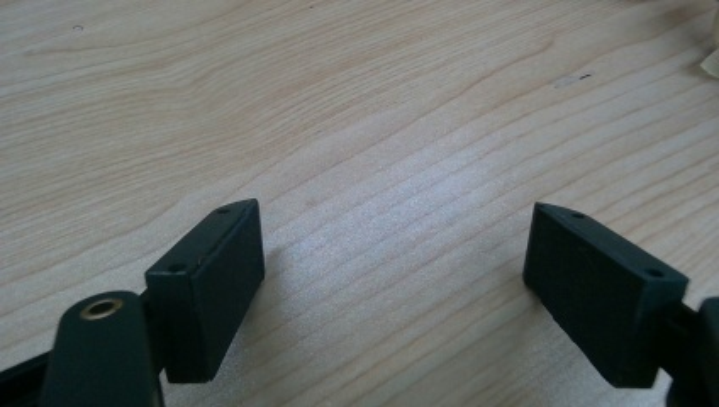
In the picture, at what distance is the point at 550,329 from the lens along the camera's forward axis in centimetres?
9.7

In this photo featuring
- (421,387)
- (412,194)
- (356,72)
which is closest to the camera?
(421,387)

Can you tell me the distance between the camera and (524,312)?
99mm

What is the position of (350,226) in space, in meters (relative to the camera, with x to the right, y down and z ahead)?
(-0.003, 0.007, 0.111)

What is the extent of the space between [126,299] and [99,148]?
0.087 metres

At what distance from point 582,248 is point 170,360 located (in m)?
0.079

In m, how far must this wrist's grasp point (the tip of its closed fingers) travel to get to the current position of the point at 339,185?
0.021

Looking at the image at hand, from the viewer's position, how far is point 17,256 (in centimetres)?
10.5

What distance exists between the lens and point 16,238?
0.108 metres

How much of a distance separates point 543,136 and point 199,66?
13.1 centimetres

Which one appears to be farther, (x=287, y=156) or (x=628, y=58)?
(x=628, y=58)

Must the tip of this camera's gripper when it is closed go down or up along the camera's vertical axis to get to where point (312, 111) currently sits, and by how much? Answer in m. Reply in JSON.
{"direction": "up", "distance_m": 0.041}

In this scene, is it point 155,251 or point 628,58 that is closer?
point 155,251

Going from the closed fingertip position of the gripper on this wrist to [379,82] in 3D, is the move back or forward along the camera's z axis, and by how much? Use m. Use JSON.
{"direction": "forward", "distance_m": 0.027}

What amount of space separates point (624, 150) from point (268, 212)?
0.122 meters

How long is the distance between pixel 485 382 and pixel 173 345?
7.2 centimetres

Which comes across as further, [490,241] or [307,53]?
[307,53]

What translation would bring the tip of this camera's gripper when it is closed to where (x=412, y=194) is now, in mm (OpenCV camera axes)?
(7, -11, 3)

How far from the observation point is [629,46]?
15.2cm

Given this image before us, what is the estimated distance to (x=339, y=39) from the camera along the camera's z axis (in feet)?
0.498

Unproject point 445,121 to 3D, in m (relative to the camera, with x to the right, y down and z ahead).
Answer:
(0.030, -0.030, 0.131)

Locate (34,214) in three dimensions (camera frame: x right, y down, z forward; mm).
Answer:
(-100, 3, 112)

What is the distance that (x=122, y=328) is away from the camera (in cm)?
5.5

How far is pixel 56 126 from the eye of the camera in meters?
0.128

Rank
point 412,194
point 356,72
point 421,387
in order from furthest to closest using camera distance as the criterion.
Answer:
point 356,72 → point 412,194 → point 421,387

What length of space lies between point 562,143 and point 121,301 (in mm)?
134

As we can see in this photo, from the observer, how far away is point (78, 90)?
137 millimetres
